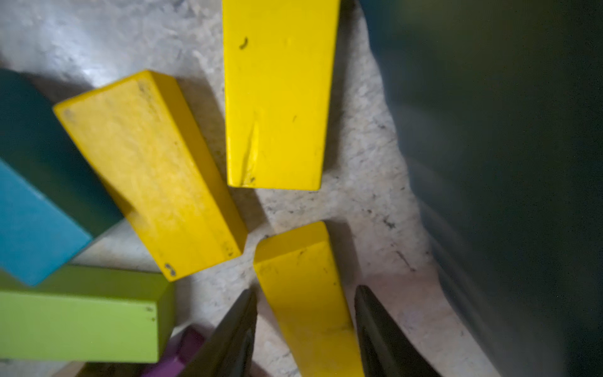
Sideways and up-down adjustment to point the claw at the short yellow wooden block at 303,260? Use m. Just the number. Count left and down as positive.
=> 0.00, -0.03
